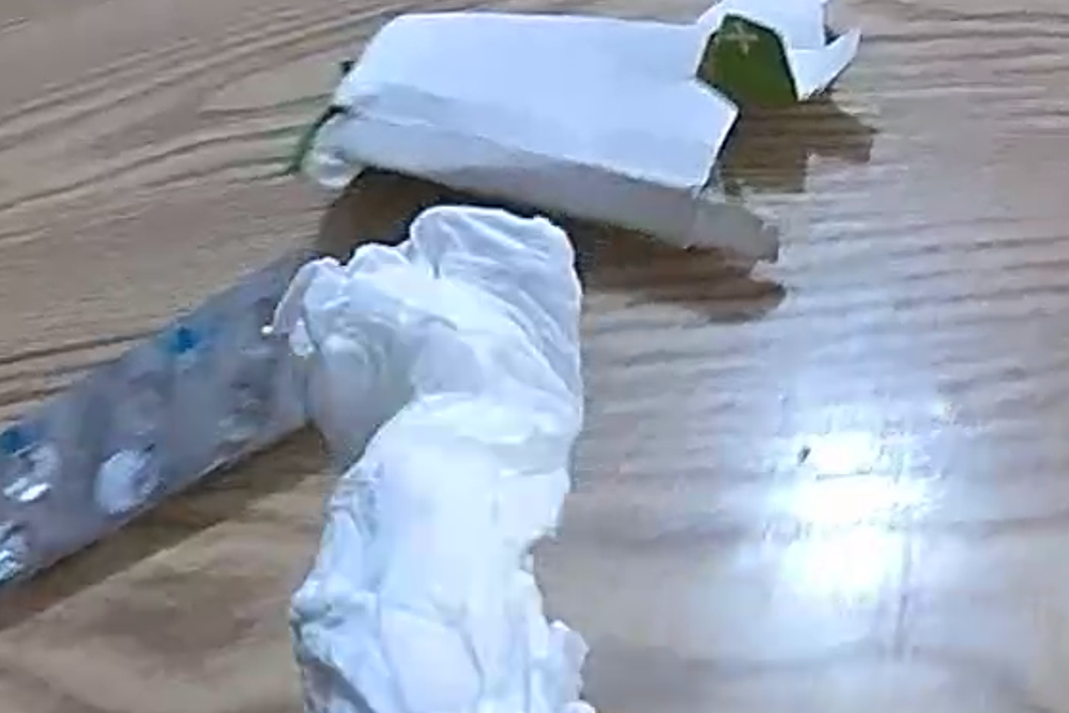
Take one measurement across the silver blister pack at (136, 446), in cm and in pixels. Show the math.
Real size ≈ 3.2 cm
Endpoints: (92, 369), (166, 499)
Size in the image = sqrt((166 - 92)^2 + (499 - 369)^2) = 150 px
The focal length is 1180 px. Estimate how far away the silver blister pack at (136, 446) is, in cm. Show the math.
Depth = focal length * real size / size in the image = 1180 * 3.2 / 150 = 25.2 cm
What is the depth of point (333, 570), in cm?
12.4
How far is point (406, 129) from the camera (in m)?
0.254
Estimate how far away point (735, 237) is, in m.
0.226
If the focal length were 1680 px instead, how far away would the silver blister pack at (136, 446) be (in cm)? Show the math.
Depth = focal length * real size / size in the image = 1680 * 3.2 / 150 = 35.8 cm
